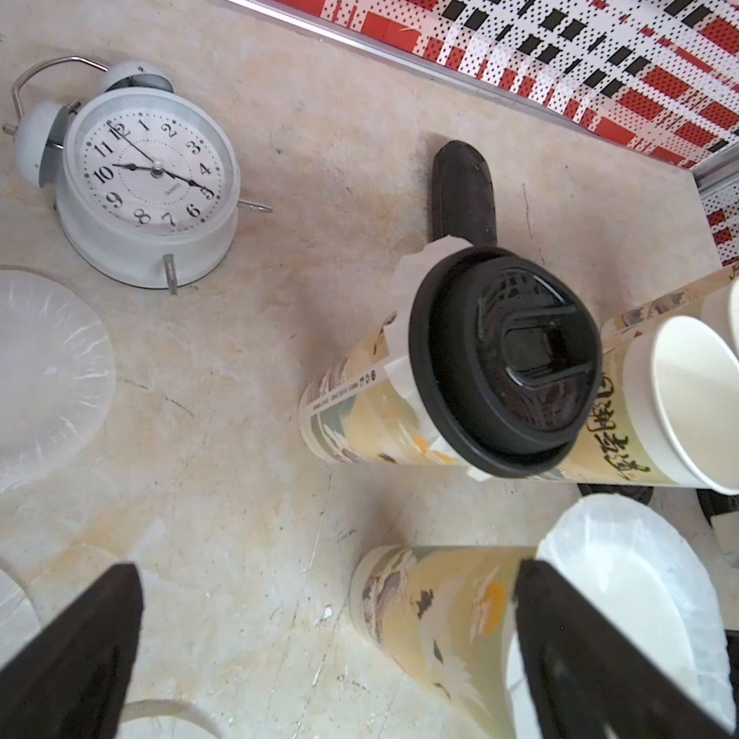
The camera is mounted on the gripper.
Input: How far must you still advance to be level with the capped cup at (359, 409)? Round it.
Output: 0.13 metres
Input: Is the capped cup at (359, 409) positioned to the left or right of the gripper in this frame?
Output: Right
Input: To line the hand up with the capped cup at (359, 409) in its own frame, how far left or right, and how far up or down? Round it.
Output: Right by 0.02 metres, then down by 0.05 metres
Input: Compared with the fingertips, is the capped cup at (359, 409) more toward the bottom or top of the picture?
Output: Top
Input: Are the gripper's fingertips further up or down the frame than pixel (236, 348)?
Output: Down
